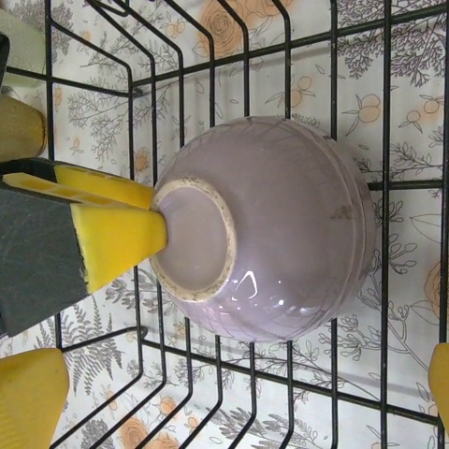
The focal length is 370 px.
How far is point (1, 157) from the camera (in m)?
0.338
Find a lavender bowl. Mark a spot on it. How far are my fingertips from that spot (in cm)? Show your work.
Where the fingertips would meet: pixel (248, 363), depth ≈ 9.3 cm
Lavender bowl: pixel (263, 200), depth ≈ 13.0 cm
Forward = object depth - fingertip depth = 13.0 - 9.3 = 3.7 cm
Right of the fingertips ≈ 0.6 cm
Down from the fingertips ≈ -4.4 cm
Straight-line distance = sqrt(forward^2 + right^2 + down^2) = sqrt(3.7^2 + 0.6^2 + (-4.4)^2) = 5.8 cm
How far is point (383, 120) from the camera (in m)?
0.194
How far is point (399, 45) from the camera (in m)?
0.187
